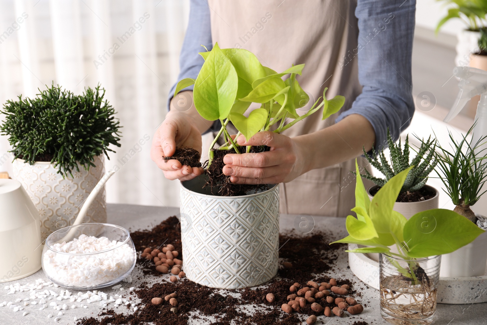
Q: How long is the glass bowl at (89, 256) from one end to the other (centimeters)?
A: around 14.2 centimetres
